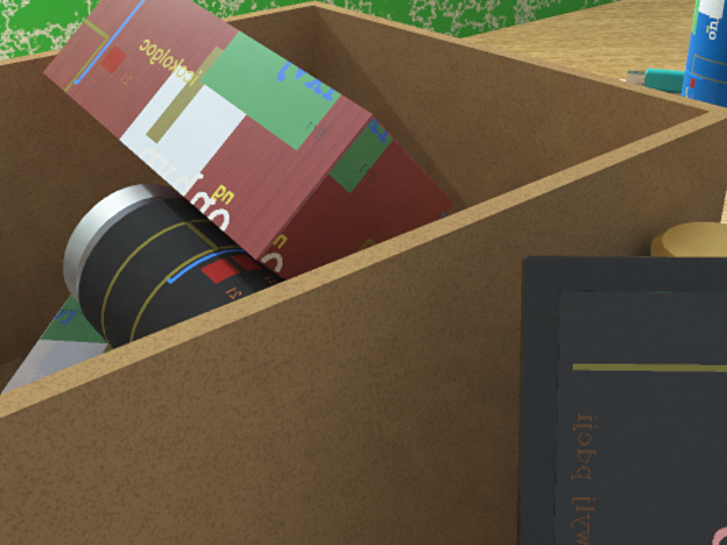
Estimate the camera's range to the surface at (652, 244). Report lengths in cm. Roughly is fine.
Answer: 39 cm.
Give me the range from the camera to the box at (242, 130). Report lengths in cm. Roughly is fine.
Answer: 37 cm.
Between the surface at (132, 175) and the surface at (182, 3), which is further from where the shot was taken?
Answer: The surface at (132, 175).
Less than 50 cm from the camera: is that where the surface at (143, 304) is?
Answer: Yes.
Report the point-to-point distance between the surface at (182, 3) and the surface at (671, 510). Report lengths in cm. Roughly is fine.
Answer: 30 cm.
